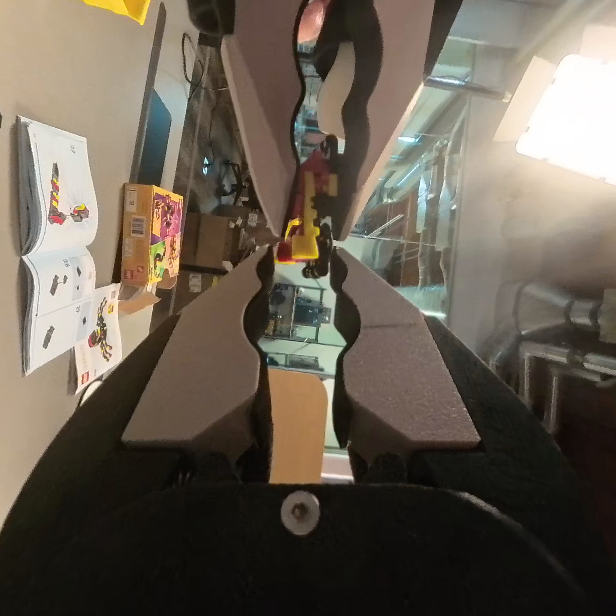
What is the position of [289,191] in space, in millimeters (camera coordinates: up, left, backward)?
(42, 7, -115)

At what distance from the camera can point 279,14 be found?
0.09m

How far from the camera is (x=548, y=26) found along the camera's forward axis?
7.817 feet

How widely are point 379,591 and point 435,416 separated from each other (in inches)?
1.28

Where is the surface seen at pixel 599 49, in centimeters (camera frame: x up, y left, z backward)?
(52.4, -58.4, -63.7)

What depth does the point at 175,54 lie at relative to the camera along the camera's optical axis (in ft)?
1.94

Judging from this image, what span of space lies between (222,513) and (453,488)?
0.04 metres

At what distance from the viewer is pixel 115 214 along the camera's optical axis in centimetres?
49.3

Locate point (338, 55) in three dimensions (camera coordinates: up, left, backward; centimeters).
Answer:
(10.5, -1.2, -13.0)

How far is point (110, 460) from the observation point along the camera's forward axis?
2.48 inches

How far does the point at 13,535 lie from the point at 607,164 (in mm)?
1023

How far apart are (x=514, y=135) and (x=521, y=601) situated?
99.8 centimetres

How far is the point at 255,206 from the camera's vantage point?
4157 mm

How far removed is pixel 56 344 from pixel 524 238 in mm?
3131

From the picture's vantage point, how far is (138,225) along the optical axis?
1.684ft

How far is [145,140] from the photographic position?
54.0 cm

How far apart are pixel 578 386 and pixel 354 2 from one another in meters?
3.19

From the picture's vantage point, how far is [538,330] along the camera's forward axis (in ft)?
8.40
